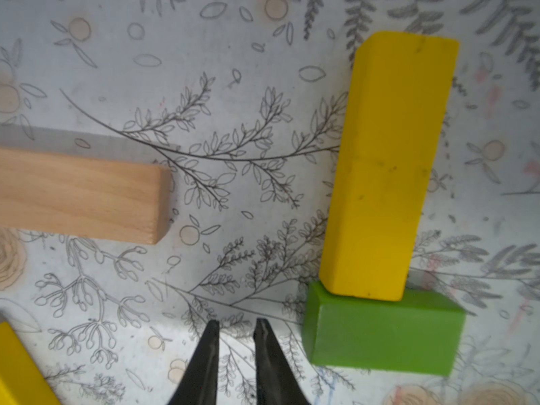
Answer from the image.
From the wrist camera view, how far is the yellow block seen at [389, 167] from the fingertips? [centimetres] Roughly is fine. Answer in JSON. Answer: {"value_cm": 8}
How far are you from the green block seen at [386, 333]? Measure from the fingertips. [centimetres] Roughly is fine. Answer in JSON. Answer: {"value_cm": 6}
